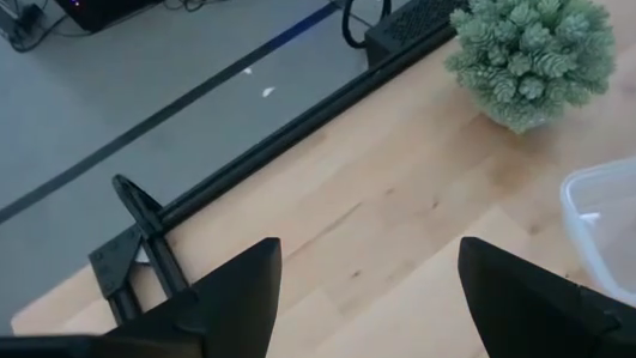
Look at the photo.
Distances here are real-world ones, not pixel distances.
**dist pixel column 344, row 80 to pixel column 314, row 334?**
It's about 1392 mm.

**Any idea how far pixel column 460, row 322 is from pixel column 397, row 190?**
I'd say 149 mm.

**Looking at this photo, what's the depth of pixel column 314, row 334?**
Approximately 370 mm.

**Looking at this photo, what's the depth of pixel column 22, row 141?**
I'd estimate 1873 mm.

